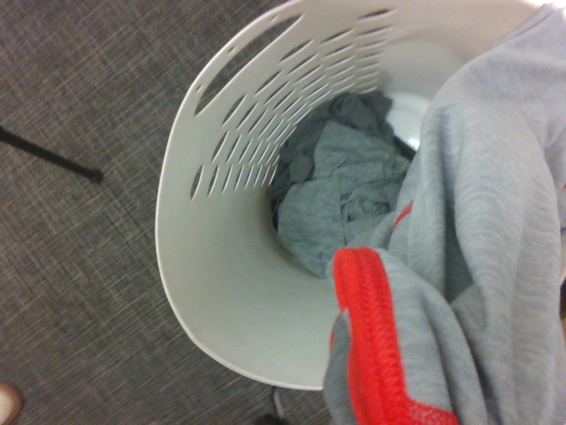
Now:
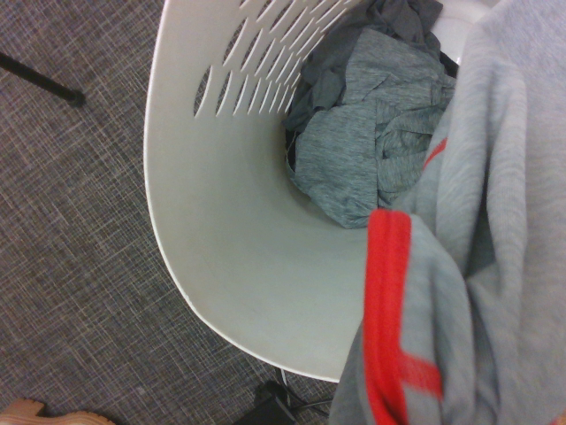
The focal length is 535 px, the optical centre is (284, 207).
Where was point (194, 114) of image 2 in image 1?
[191, 198]
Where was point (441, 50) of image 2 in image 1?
[394, 133]
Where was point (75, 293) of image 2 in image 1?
[93, 340]
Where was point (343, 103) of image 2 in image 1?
[313, 178]
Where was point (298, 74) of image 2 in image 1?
[277, 156]
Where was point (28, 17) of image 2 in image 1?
[55, 112]
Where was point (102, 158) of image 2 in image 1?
[117, 224]
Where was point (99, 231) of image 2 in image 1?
[114, 286]
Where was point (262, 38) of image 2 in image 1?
[242, 139]
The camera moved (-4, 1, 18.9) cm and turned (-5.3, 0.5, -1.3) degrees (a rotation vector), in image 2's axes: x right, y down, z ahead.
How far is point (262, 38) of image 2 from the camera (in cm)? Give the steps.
Same point in image 1: (242, 139)
Lens distortion: small
Without the rotation = (242, 139) rotated by (5.3, -0.5, 1.3) degrees = (239, 87)
Shift in y = 87 − 38 = 49 px
Pixels from centre = 87 − 207 = -120 px
Depth = (focal length × move down − pixels from centre × move ahead) / shift = (535 × 1 − (-120) × 18.9) / 49 = (535 − (-2268)) / 49 = 2803 / 49 = 57.2 cm
